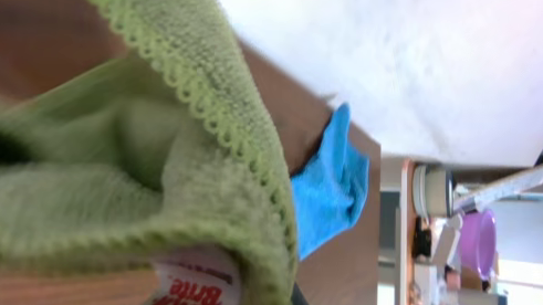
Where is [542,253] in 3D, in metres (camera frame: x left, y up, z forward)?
(-1.808, -0.678, 2.479)

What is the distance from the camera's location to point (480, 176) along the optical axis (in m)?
1.330

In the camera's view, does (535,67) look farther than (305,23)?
Yes

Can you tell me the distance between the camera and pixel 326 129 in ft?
1.999

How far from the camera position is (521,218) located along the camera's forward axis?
2.540 metres

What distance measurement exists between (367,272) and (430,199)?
518 millimetres

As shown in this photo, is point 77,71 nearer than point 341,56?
Yes

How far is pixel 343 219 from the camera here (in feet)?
1.939

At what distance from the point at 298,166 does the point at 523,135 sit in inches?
25.67

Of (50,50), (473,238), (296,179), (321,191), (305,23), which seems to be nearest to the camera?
(50,50)

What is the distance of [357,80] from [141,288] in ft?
1.458

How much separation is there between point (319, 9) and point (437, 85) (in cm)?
29.7

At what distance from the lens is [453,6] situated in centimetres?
39.0

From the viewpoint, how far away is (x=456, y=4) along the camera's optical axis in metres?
0.390

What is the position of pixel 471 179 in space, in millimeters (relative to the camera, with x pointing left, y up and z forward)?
(-732, -100, 1350)

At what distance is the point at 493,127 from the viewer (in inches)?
32.03

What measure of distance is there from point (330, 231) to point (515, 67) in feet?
1.168

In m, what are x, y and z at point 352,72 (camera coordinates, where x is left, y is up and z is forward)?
(-0.121, 0.121, 0.551)

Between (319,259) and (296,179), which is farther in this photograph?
(319,259)

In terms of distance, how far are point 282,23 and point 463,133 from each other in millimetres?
642

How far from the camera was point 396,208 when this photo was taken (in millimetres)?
1182

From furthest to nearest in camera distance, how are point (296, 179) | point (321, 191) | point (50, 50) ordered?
point (321, 191)
point (296, 179)
point (50, 50)

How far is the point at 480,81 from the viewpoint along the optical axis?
0.575 metres
